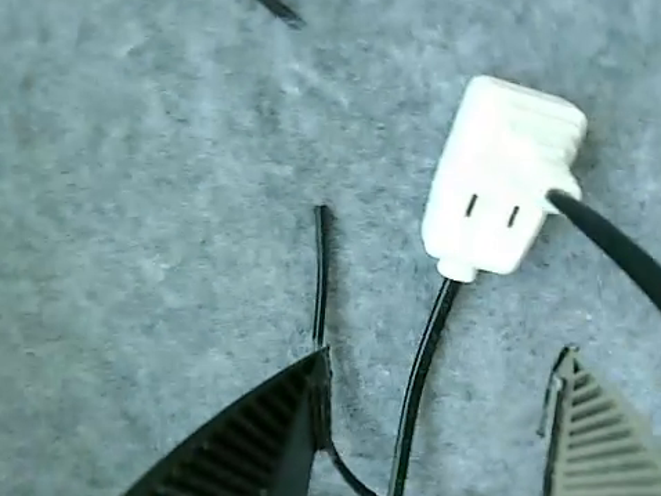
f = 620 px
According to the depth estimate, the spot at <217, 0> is 6.7 in from the camera.
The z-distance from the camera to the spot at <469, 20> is 6.5 in.
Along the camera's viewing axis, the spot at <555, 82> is 6.6 in out.
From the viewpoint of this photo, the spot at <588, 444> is 3.8 in away.
